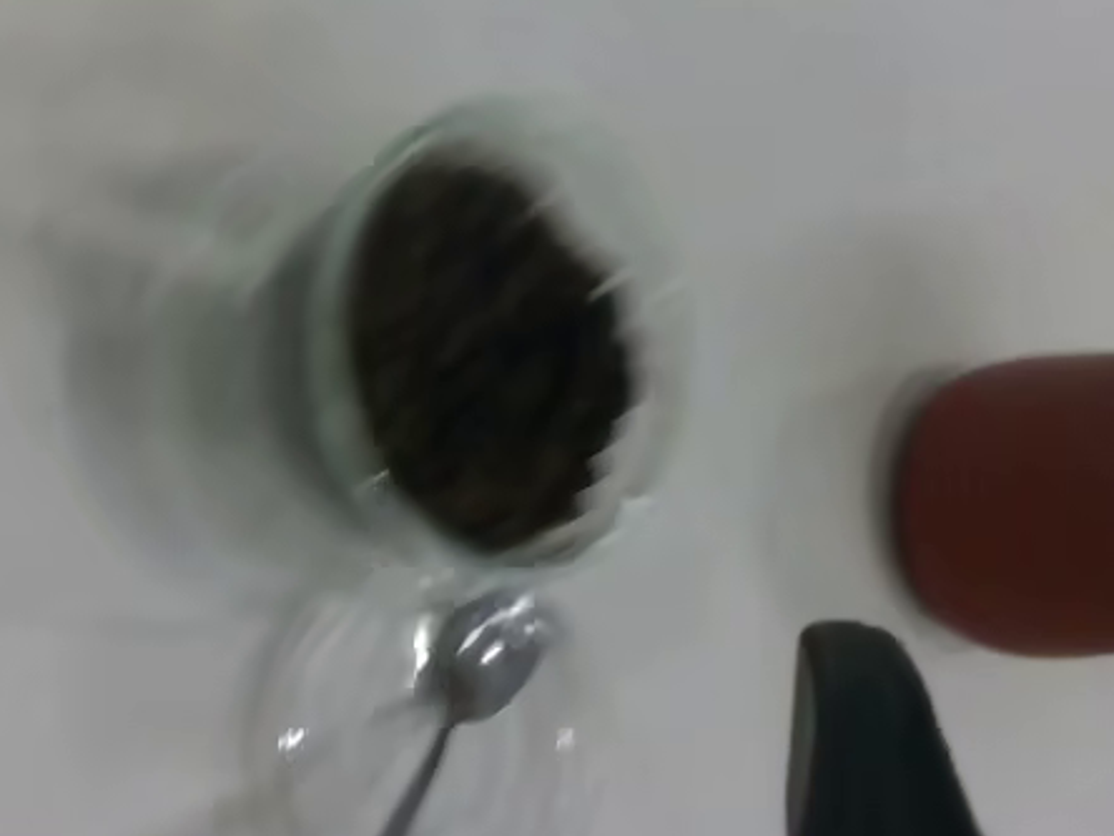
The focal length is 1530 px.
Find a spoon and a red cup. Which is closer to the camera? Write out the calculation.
Spoon: pixel (493, 641), depth: about 37.3 cm
Red cup: pixel (1090, 498), depth: about 41.9 cm
Compare the depths: 37.3 < 41.9
Closer to the camera: spoon
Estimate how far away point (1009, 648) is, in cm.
46.3
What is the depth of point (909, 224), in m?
0.51
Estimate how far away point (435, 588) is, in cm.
36.3
